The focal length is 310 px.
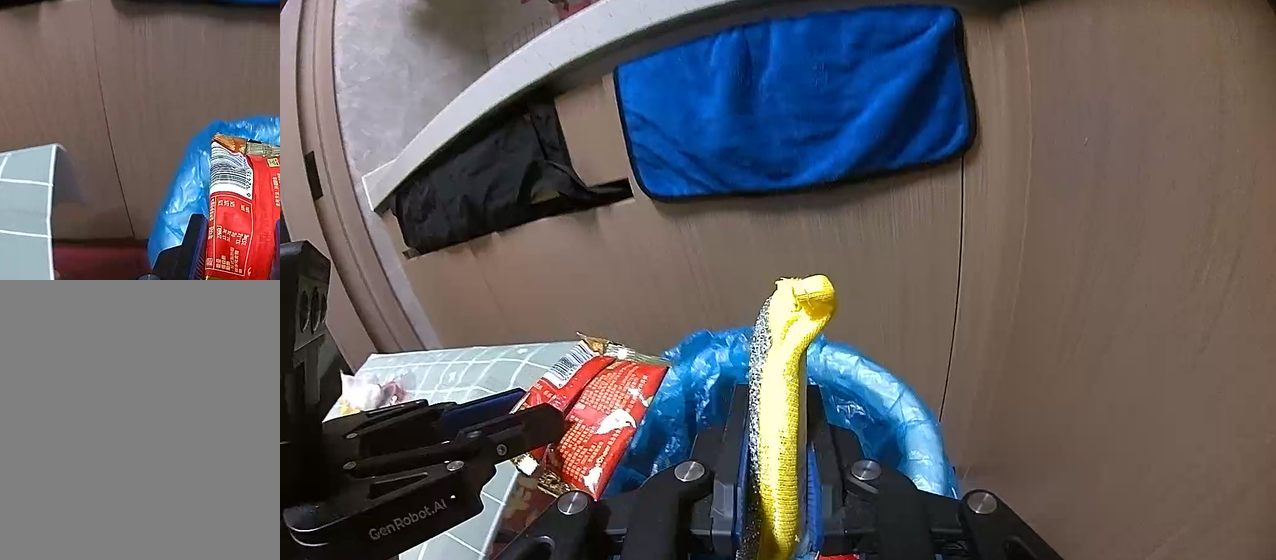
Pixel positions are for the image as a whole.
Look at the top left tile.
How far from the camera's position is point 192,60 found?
1.255ft

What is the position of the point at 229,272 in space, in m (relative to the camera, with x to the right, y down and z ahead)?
(0.033, 0.053, 0.110)

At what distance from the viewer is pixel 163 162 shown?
1.656 ft

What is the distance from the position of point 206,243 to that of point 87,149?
15.48 inches

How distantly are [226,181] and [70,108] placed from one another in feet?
1.139

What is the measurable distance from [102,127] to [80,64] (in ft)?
0.348

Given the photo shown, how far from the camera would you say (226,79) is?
1.304 ft

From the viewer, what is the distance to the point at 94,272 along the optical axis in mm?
691

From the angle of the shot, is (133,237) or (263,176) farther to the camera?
(133,237)

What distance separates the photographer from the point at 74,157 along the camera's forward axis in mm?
503

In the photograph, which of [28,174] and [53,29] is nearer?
[28,174]

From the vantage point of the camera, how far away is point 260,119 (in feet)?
0.870

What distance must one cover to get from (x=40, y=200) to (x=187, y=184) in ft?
0.399

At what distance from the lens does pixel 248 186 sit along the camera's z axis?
129mm

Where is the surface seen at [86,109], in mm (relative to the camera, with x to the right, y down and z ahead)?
(-80, -42, 441)

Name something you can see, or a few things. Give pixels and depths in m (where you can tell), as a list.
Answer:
- blue-lined bin (189, 185): 0.224 m
- red snack wrapper (269, 220)

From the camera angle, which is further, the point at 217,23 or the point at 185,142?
the point at 185,142

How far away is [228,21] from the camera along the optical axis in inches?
13.50
